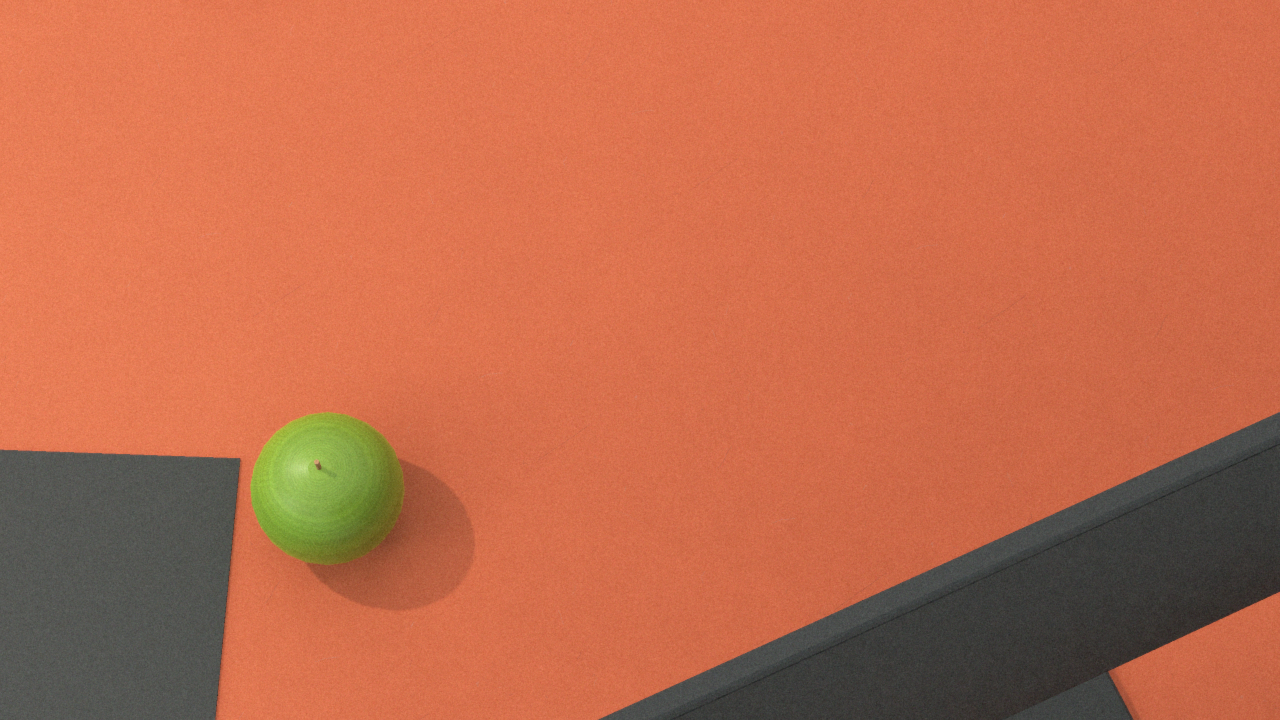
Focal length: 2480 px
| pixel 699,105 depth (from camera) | 5 feet |
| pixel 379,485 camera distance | 4 feet |
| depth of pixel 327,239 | 4 feet |
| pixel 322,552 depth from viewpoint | 4 feet |
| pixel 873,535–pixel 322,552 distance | 1 foot |
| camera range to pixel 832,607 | 4 feet |
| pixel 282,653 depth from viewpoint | 4 feet |
